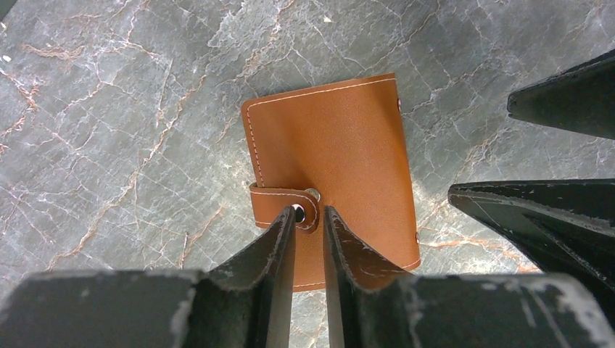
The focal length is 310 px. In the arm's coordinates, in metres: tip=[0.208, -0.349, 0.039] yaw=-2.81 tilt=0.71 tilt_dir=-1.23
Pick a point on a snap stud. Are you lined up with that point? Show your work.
Snap stud: pixel (312, 192)
Spot straight below the gripper: (308, 212)
Offset right in the image: about 0.002 m
Offset up in the image: about 0.009 m
Image right, in the arm's axes = (cos(yaw), sin(yaw)) = (cos(-2.81), sin(-2.81)) = (-0.946, -0.326)
Image up, in the arm's axes = (-sin(yaw), cos(yaw)) = (0.326, -0.946)
Move = offset right * image right + offset up * image up = 0.002 * (-0.946, -0.326) + 0.009 * (0.326, -0.946) = (0.001, -0.009) m
New position = tip + move = (0.208, -0.349) + (0.001, -0.009) = (0.209, -0.358) m
Length of the move = sqrt(0.001^2 + (-0.009)^2) = 0.009 m
Lined up (within 0.02 m)? 0.009 < 0.02, so yes
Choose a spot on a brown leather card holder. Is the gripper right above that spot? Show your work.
Brown leather card holder: pixel (341, 145)
Spot straight below the gripper: (308, 212)
Offset right in the image: about 0.016 m
Offset up in the image: about 0.032 m
Image right, in the arm's axes = (cos(yaw), sin(yaw)) = (cos(-2.81), sin(-2.81)) = (-0.946, -0.326)
Image up, in the arm's axes = (-sin(yaw), cos(yaw)) = (0.326, -0.946)
Move = offset right * image right + offset up * image up = 0.016 * (-0.946, -0.326) + 0.032 * (0.326, -0.946) = (-0.005, -0.035) m
New position = tip + move = (0.208, -0.349) + (-0.005, -0.035) = (0.203, -0.384) m
Length of the move = sqrt((-0.005)^2 + (-0.035)^2) = 0.035 m
Lined up (within 0.02 m)? 0.035 >= 0.02, so no
